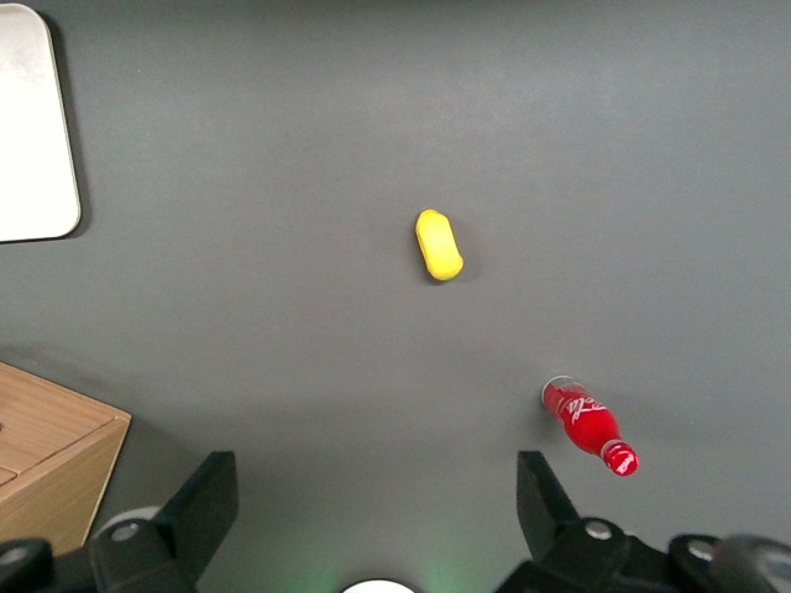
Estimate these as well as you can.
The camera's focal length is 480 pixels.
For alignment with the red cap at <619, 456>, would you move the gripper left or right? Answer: right
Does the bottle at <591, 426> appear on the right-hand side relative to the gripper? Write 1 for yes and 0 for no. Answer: 1
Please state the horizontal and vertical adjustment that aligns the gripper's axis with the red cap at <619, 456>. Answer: right 20.9 cm and down 12.8 cm
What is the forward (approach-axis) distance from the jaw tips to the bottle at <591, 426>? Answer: approx. 32.0 cm
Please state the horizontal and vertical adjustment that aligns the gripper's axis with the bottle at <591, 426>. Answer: right 20.3 cm and down 12.1 cm
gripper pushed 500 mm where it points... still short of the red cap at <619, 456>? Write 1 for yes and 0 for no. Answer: 0
